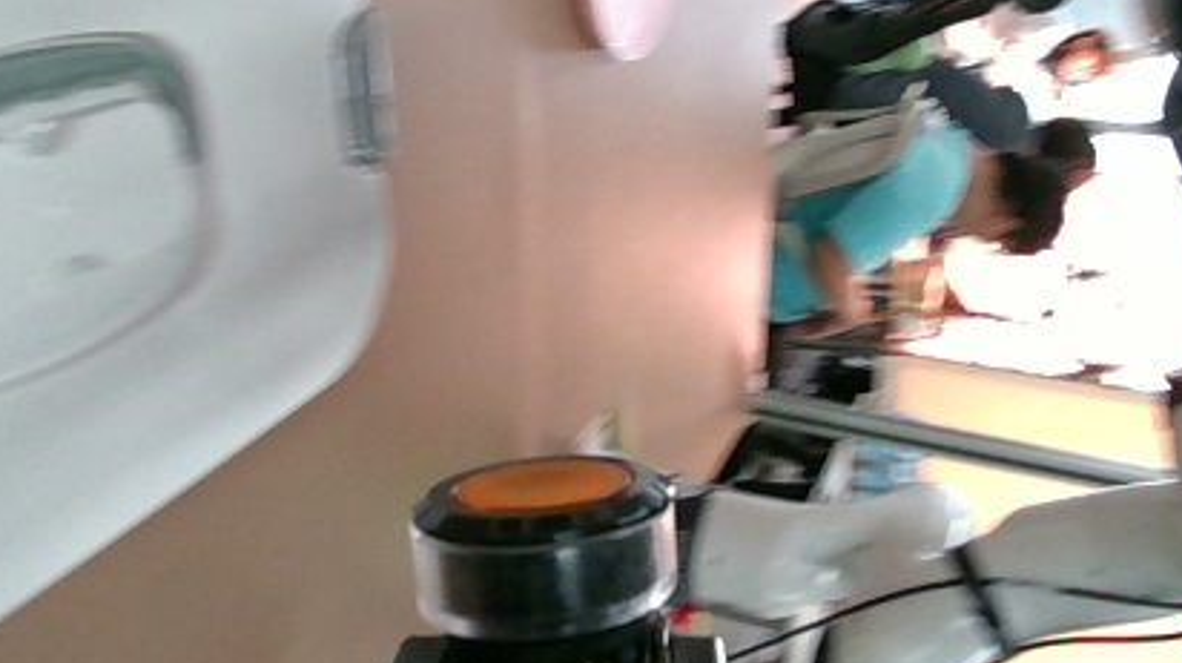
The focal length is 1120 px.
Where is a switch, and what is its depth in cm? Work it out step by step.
Pixel: (543, 584)
Endpoints: (415, 562), (674, 534)
Apparent size = √((674 − 415)² + (562 − 534)²) = 261 px
Real size ≈ 3.2 cm
Depth = focal length × real size ÷ apparent size = 1120 × 3.2 ÷ 261 = 13.7 cm
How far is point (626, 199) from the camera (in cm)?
117.3
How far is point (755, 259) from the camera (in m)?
1.715
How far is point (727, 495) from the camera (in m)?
1.105
